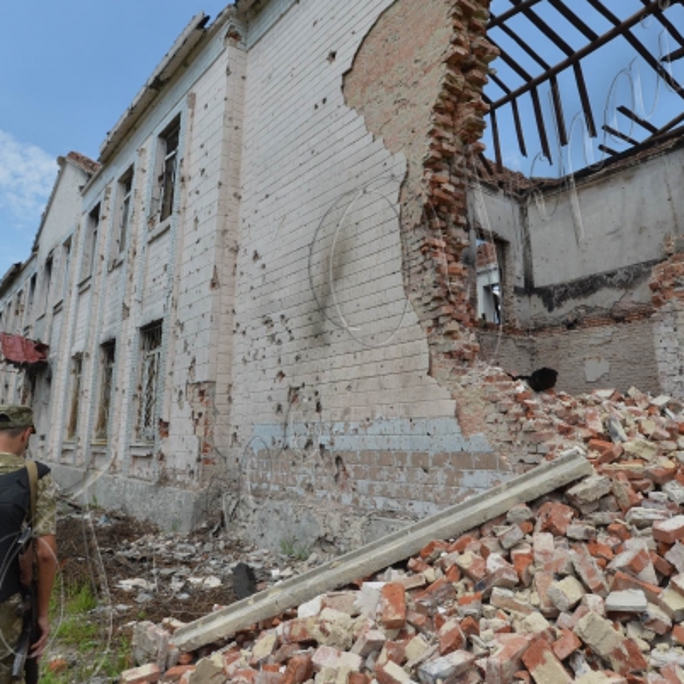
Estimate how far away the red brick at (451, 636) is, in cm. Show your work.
Endpoints: (452, 618), (452, 652)
Physical span ≈ 15.1 cm
Span in pixels = 652 − 618 = 34 px
Focal length ≈ 630 px
Depth = focal length × physical span ÷ span in pixels = 630 × 15.1 ÷ 34 = 279.8 cm
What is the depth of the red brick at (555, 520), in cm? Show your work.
Endpoints: (537, 515), (573, 515)
Physical span ≈ 20.6 cm
Span in pixels = 573 − 537 = 36 px
Depth = focal length × physical span ÷ span in pixels = 630 × 20.6 ÷ 36 = 360.5 cm
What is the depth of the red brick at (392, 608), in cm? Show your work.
Endpoints: (393, 582), (393, 628)
Physical span ≈ 24.2 cm
Span in pixels = 628 − 582 = 46 px
Depth = focal length × physical span ÷ span in pixels = 630 × 24.2 ÷ 46 = 331.4 cm
